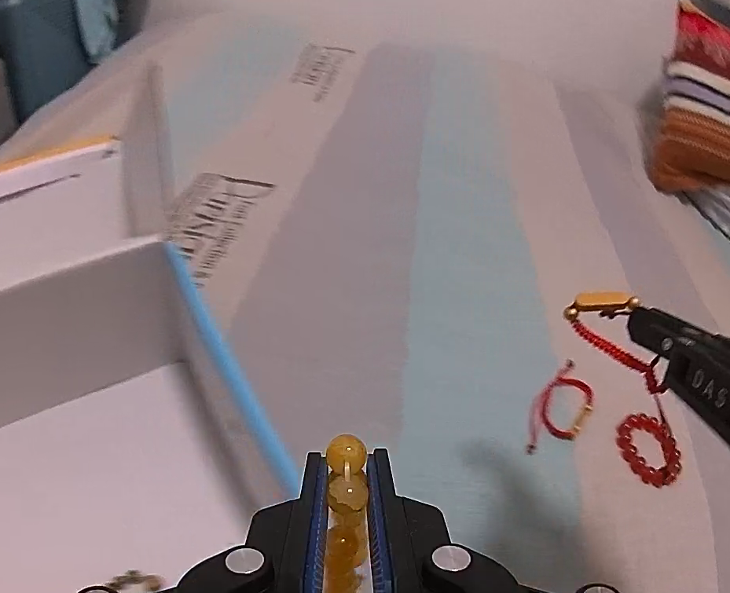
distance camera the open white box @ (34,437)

287 millimeters from the camera.

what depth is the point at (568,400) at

The camera is 393 millimeters from the point at (568,400).

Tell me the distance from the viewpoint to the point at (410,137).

765 millimeters.

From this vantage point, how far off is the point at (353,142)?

Around 722 millimeters.

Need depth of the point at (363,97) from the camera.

It's 856 millimeters away.

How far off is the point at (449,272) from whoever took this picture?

The point at (449,272) sits about 509 millimeters away.

